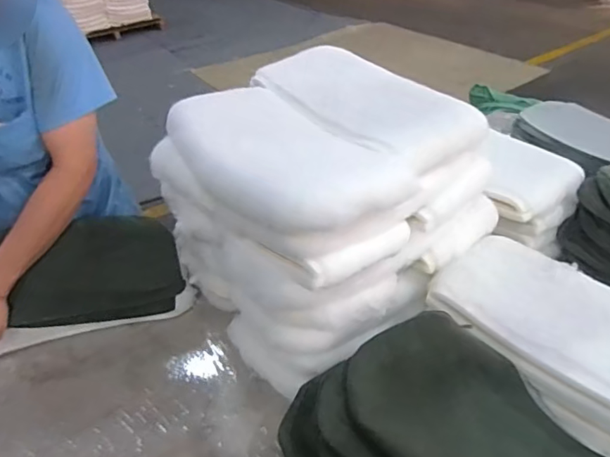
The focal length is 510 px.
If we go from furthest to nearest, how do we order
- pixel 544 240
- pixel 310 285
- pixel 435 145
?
pixel 544 240 → pixel 435 145 → pixel 310 285

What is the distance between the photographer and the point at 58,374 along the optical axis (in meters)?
0.98

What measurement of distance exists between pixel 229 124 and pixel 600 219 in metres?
0.73

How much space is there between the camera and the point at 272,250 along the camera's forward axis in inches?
28.82

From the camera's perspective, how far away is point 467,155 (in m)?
0.82

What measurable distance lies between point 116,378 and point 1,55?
586mm

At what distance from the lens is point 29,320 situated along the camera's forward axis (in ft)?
3.17

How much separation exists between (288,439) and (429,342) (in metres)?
0.26

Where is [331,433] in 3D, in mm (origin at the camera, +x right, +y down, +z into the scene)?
(39, 282, 724)

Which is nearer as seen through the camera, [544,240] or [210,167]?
[210,167]

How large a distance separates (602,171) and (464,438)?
597 mm

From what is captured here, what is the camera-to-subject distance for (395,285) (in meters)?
0.87

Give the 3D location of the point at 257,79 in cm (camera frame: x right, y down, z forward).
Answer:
(-9.2, -30.1, 102.1)

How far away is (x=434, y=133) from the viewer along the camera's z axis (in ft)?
2.58

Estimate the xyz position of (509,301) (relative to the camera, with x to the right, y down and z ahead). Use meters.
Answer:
(0.330, 0.116, 0.823)

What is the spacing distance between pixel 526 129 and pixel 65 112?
1.22 m

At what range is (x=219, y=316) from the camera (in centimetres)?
105.0

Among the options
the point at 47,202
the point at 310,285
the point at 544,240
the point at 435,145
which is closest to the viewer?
the point at 310,285

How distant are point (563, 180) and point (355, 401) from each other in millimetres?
651

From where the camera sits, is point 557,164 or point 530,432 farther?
point 557,164

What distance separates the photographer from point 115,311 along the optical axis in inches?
39.04

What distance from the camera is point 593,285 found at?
2.687 ft

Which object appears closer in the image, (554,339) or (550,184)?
(554,339)
